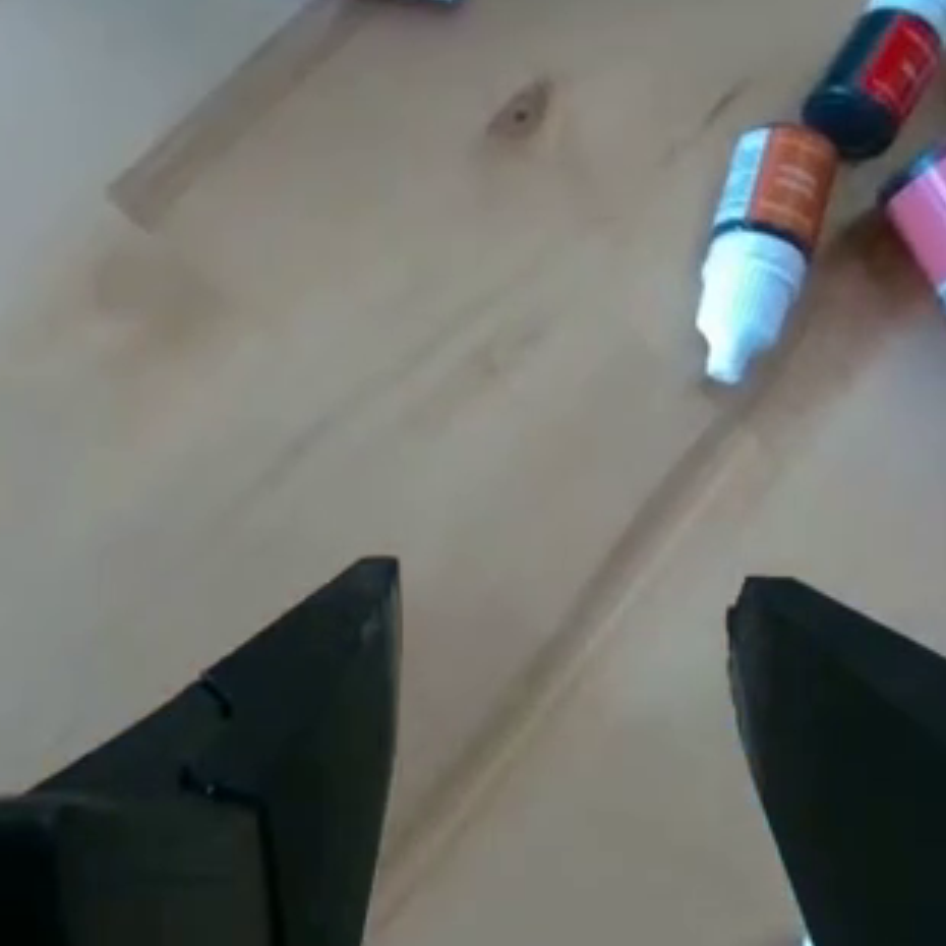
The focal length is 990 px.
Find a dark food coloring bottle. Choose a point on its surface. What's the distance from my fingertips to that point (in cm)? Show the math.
Where the fingertips would meet: at (575, 607), depth ≈ 11.0 cm
Dark food coloring bottle: at (880, 71), depth ≈ 18.5 cm
Forward = object depth - fingertip depth = 18.5 - 11.0 = 7.5 cm
Right of the fingertips ≈ 6.4 cm
Down from the fingertips ≈ -8.7 cm
Straight-line distance = √(forward² + right² + down²) = √(7.5² + 6.4² + (-8.7)²) = 13.1 cm
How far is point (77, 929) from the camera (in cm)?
3.6
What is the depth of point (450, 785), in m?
0.168
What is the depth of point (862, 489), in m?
0.185
